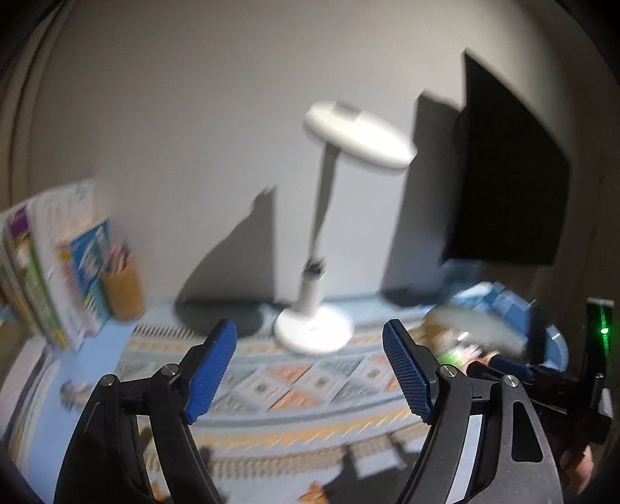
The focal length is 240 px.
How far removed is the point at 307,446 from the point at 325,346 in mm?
202

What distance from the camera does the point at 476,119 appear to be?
0.369 metres

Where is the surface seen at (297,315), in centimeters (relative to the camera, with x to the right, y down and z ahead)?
(-2.0, 12.1, 50.4)

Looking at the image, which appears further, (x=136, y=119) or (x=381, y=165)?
(x=136, y=119)

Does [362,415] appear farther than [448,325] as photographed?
No

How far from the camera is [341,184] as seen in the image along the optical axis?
0.480m

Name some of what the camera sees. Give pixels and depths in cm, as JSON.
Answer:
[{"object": "plate", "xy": [465, 320], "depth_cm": 48.4}, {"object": "black monitor", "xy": [504, 186], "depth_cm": 44.9}, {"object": "pencil cup", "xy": [122, 291], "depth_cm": 38.5}]

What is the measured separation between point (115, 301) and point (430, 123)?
0.831 m

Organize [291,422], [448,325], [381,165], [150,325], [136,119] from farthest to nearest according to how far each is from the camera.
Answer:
1. [448,325]
2. [150,325]
3. [136,119]
4. [291,422]
5. [381,165]

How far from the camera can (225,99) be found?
0.360 metres

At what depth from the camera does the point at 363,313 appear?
1.849ft

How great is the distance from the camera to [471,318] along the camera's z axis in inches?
18.84

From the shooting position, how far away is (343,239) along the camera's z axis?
0.531m

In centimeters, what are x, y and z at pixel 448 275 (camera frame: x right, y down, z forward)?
(44.5, 5.1, 65.8)

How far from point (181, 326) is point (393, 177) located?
1.870 feet

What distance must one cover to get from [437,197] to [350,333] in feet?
1.341

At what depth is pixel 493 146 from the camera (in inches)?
15.68

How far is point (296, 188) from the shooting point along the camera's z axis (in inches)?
18.25
